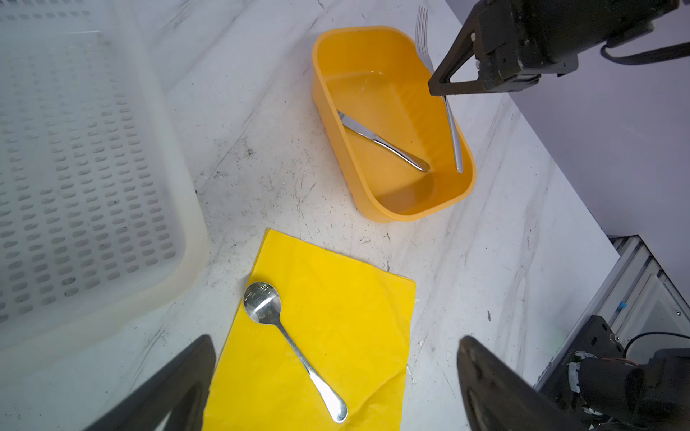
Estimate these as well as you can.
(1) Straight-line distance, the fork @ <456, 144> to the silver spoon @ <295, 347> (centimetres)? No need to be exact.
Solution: 30
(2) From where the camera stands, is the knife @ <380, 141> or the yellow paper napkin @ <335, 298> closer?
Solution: yellow paper napkin
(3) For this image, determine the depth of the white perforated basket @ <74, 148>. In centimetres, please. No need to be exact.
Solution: 25
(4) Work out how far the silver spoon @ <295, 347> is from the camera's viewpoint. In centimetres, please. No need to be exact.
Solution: 26
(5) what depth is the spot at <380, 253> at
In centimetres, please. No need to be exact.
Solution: 32
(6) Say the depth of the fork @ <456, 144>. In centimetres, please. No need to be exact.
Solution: 31
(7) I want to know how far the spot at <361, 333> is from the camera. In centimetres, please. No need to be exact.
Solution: 28
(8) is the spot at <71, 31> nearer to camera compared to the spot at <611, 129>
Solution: Yes
